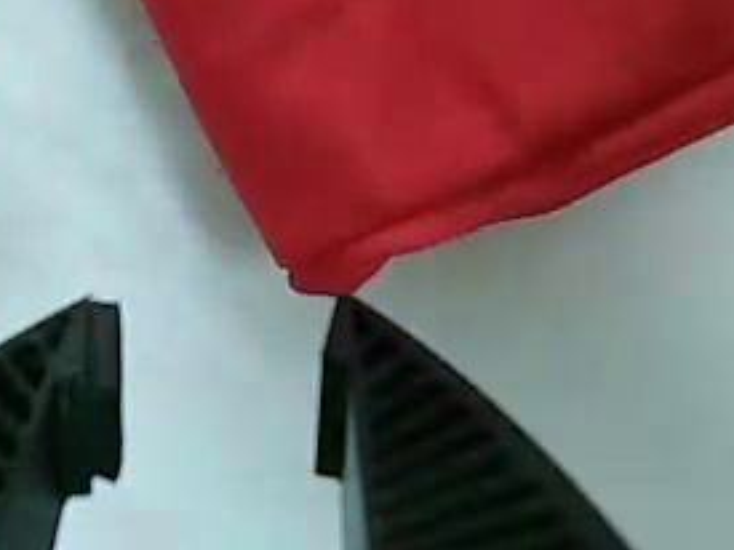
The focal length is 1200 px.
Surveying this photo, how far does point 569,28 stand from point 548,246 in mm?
39

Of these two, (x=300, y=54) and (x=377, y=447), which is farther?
(x=300, y=54)

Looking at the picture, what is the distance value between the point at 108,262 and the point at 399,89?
54 millimetres

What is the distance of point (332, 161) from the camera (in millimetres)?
166

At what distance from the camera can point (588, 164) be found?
166 millimetres

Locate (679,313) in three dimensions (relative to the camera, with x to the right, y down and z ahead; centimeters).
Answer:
(4.7, 0.5, 19.5)

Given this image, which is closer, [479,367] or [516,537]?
[516,537]

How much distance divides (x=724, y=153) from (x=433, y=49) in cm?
5.3

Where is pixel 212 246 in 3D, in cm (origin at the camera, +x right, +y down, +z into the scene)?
(-2.4, -0.4, 18.7)

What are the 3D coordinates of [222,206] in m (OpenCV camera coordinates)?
(-0.022, -0.010, 0.186)

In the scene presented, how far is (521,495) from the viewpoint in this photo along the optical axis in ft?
0.338

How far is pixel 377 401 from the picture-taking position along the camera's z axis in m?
0.116

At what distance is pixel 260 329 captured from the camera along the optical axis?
18.9cm

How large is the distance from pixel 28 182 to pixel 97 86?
0.73 inches

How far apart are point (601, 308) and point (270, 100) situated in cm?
6.2

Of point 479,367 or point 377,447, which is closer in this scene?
point 377,447

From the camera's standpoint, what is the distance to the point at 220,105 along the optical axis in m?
0.170

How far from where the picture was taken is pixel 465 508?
101 mm

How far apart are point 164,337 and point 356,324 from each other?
65 millimetres

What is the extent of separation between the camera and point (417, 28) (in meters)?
0.167

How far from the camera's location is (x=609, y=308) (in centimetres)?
19.4
